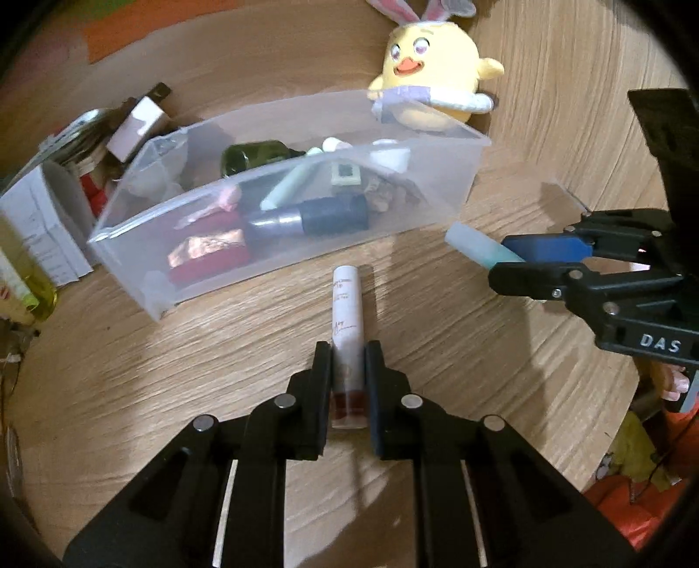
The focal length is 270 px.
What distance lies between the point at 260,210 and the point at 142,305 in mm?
102

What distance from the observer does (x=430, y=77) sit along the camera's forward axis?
0.244 m

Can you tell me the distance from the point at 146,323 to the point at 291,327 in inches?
4.34

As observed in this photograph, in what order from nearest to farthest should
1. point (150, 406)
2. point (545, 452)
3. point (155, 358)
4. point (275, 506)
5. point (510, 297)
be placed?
point (275, 506) < point (545, 452) < point (150, 406) < point (155, 358) < point (510, 297)

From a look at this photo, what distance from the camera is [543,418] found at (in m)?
0.105

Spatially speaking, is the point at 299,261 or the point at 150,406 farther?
the point at 299,261

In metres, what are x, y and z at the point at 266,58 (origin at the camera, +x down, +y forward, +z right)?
(-0.300, 0.253, -0.111)

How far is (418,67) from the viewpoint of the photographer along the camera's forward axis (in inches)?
9.66

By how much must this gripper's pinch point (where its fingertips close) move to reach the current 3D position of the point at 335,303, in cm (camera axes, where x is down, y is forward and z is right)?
(-2.4, 0.7, -0.7)

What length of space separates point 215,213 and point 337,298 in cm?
7.7

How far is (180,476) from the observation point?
0.152 feet

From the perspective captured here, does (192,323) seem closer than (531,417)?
No

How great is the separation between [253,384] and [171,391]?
0.177ft

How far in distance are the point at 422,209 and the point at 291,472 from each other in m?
0.182

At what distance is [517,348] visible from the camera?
134 millimetres

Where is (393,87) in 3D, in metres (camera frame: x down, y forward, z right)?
(-0.245, 0.268, 0.056)

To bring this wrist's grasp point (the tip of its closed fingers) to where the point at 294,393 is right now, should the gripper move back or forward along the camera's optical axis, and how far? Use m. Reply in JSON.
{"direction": "back", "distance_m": 0.045}

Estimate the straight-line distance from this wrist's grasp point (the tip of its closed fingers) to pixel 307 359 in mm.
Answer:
23

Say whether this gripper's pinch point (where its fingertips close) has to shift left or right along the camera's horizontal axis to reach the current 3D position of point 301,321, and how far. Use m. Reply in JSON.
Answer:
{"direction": "left", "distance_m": 0.027}

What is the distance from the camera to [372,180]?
14.6cm

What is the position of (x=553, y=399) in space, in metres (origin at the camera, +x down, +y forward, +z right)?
(0.068, 0.111, 0.119)

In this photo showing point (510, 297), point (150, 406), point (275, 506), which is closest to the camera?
point (275, 506)

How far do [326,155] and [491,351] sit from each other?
13.9 cm

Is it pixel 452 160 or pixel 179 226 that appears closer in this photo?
pixel 179 226

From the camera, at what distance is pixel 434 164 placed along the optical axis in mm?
152

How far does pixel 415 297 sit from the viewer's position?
0.160m

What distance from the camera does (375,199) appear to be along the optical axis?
0.521ft
